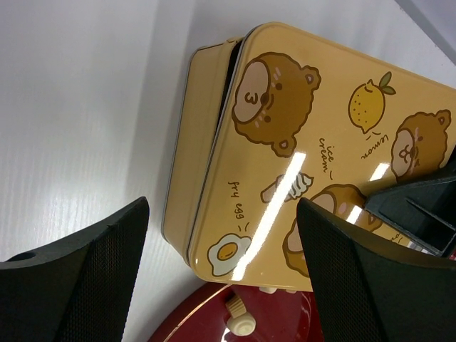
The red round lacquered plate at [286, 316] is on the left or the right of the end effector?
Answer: right
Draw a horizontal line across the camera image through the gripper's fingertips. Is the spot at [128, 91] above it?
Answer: yes
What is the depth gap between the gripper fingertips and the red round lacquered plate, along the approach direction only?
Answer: 0.4 inches
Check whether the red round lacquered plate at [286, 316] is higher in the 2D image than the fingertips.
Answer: no
